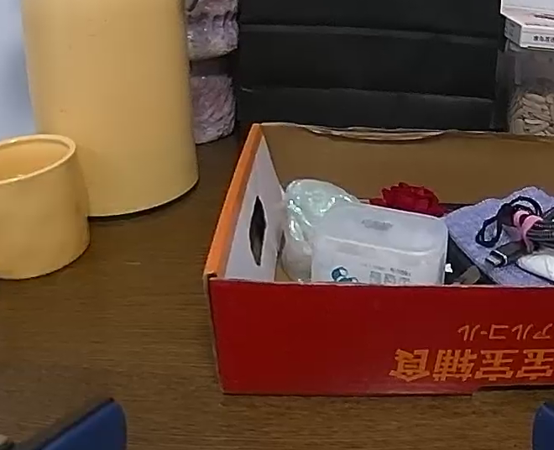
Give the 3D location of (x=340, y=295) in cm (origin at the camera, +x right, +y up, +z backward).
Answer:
(2.8, -3.1, -27.8)

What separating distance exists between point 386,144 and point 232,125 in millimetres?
233

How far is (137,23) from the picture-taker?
1.480ft

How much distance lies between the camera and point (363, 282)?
0.29 m

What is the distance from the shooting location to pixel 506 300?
271 millimetres

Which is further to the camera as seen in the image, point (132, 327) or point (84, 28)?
point (84, 28)

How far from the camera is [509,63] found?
1.896 feet

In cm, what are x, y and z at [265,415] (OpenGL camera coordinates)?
(-0.7, -9.5, -30.1)

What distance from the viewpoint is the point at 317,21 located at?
58.6cm

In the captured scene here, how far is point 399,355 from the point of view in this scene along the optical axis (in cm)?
29.2

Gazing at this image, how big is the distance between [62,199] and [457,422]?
0.978 ft

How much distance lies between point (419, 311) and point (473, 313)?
26mm

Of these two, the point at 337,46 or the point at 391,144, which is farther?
the point at 337,46

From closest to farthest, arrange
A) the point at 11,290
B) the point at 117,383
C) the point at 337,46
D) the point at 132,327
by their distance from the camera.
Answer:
1. the point at 117,383
2. the point at 132,327
3. the point at 11,290
4. the point at 337,46

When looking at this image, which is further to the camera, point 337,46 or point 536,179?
point 337,46

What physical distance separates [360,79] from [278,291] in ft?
1.23

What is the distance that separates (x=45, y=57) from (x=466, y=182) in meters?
0.35

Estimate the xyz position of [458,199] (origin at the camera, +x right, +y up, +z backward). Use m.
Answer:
(0.148, 0.022, -0.494)

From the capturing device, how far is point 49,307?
39.3cm

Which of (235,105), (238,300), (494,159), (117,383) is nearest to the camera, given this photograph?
(238,300)

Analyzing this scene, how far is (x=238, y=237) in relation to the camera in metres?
0.34

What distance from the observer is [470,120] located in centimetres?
59.9

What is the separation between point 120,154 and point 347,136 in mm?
179
